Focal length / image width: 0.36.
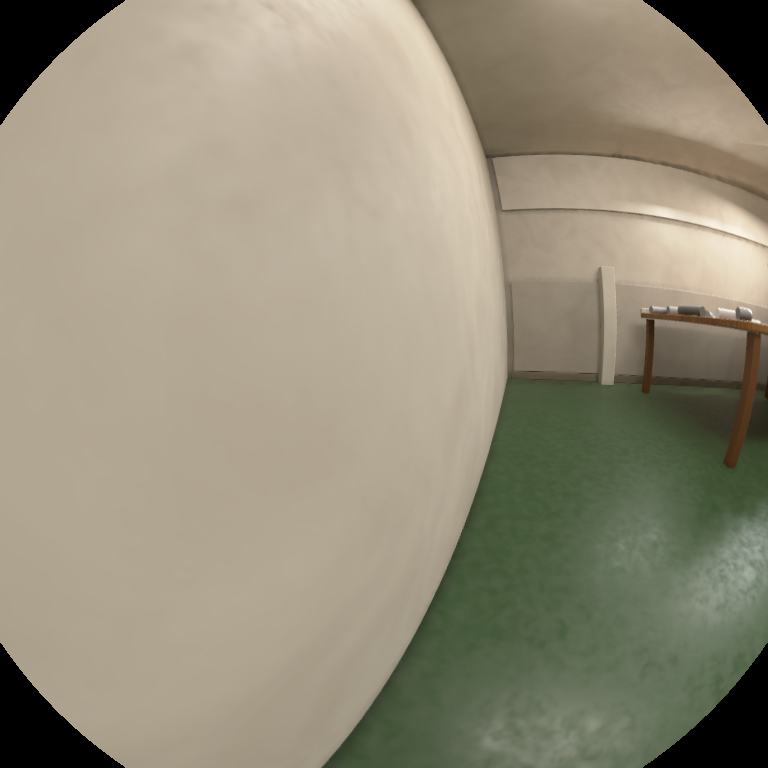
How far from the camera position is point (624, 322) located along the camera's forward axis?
2071mm

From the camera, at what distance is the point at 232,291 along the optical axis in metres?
0.13

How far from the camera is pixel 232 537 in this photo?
5.04 inches

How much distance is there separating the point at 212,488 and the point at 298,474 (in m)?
0.07

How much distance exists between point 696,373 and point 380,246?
3.75 metres

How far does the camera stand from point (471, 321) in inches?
29.15

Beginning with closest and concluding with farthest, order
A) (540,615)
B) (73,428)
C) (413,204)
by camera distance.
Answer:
(73,428) < (413,204) < (540,615)

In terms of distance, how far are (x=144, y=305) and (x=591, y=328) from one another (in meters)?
3.17

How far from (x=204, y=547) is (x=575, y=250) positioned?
3282 millimetres

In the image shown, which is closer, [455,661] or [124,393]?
[124,393]

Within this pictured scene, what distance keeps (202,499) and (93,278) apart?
0.383 ft

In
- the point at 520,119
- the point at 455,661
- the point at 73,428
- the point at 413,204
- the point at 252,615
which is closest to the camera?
the point at 73,428

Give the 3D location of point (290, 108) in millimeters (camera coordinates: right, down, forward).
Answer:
(-73, -214, 132)

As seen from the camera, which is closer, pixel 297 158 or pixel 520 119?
pixel 297 158

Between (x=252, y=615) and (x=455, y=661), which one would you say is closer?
(x=252, y=615)

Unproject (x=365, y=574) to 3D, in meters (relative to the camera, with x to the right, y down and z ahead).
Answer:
(-0.021, 0.216, 0.265)

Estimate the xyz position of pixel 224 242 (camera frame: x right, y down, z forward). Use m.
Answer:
(-0.085, -0.076, 0.119)

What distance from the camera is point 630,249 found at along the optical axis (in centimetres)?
185.6

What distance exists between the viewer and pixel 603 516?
71.5 centimetres

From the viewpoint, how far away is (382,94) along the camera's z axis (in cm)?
25.0

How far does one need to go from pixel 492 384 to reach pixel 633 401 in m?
1.63

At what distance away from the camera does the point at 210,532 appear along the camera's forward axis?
116 mm

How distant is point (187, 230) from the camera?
0.322ft
